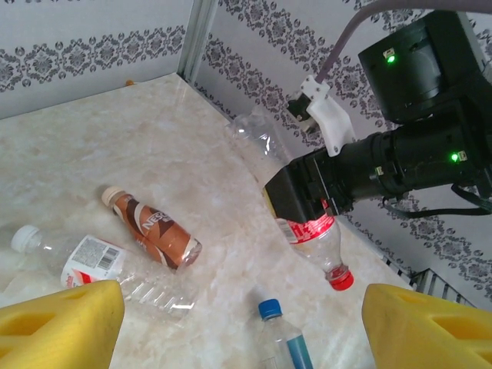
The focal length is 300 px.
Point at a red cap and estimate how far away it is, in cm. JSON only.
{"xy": [344, 280], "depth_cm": 36.8}
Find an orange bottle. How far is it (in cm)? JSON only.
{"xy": [171, 246], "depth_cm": 39.5}
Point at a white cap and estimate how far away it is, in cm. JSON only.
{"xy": [23, 236], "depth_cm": 35.1}
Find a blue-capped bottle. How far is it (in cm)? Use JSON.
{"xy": [282, 344], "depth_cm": 41.2}
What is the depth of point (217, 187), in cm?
56.1
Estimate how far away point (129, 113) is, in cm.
59.5
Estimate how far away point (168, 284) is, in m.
0.404
